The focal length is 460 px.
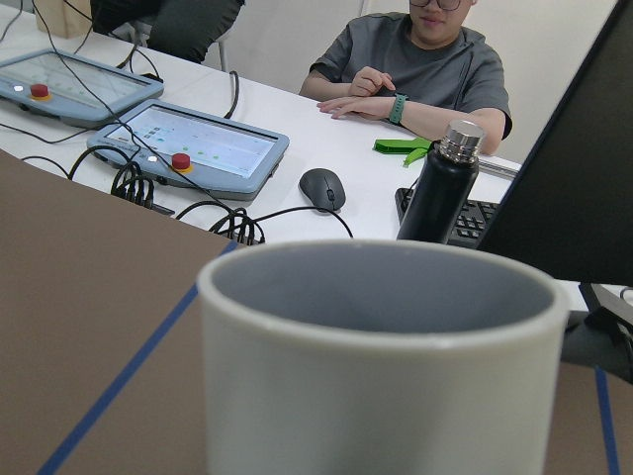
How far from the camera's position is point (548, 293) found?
11.2 centimetres

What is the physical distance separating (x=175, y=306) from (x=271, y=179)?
426mm

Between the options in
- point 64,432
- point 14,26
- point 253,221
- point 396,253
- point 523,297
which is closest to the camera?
point 523,297

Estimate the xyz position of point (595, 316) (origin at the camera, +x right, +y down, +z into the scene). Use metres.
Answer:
(0.370, 0.107, 0.607)

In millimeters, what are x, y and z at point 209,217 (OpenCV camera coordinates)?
(-167, -29, 705)

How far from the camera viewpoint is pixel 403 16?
1.220 m

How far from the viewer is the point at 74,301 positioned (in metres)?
0.413

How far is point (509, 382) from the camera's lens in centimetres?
8.6

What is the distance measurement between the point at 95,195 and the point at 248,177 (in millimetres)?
269

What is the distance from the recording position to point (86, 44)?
1.149 meters

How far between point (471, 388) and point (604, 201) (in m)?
0.443

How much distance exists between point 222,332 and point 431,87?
3.908 ft

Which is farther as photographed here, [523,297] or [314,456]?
[523,297]

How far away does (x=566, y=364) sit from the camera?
1.501ft

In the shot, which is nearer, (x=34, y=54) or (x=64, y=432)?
(x=64, y=432)

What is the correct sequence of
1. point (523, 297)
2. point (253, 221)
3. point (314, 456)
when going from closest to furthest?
point (314, 456) → point (523, 297) → point (253, 221)

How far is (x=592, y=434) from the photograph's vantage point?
0.404m

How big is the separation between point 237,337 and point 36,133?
2.875 feet

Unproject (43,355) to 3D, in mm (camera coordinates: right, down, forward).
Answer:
(-221, 96, 367)

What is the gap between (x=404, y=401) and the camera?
0.081m

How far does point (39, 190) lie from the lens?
0.523m

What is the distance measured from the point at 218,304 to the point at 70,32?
4.399 feet
